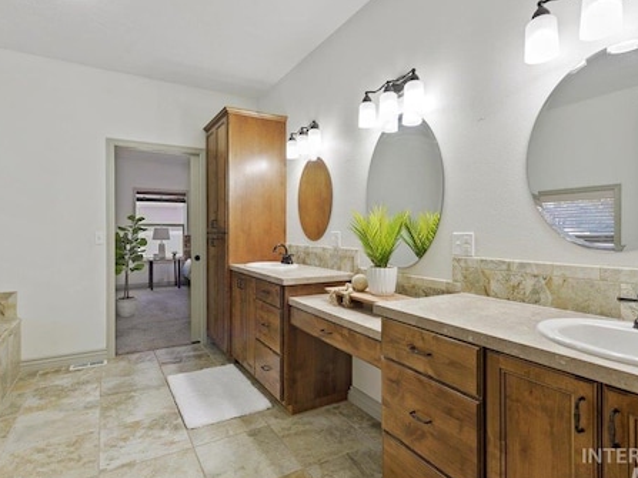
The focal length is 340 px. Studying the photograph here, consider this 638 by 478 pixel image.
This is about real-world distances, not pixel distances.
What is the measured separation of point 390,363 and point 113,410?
2020 mm

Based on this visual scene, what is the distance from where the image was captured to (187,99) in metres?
3.56

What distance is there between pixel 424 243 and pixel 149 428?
79.2 inches

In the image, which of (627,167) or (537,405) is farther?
(627,167)

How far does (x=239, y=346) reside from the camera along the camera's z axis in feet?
9.63

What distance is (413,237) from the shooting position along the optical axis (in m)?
2.04

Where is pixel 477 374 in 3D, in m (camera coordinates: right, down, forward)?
(0.48, 0.42, 1.11)

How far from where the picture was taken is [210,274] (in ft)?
11.9

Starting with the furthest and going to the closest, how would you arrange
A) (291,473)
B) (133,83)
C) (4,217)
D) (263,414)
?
1. (133,83)
2. (4,217)
3. (263,414)
4. (291,473)

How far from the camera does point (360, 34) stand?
243 centimetres

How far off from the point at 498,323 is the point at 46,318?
3.50 metres

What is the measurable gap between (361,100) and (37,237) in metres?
2.98

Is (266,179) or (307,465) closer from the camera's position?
(307,465)

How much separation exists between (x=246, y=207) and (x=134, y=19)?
65.0 inches

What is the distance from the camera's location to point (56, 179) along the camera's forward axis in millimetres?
2956

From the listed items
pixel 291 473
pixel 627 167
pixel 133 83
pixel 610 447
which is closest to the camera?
pixel 610 447

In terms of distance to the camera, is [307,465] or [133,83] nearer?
[307,465]

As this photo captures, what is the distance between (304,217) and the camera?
307cm

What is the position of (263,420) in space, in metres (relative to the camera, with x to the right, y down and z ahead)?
(-0.37, 1.16, 2.23)

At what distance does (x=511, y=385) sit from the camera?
3.41ft

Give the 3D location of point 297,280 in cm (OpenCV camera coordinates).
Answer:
(-15, 27, 226)

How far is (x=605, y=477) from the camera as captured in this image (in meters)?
0.87

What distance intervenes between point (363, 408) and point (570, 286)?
61.1 inches
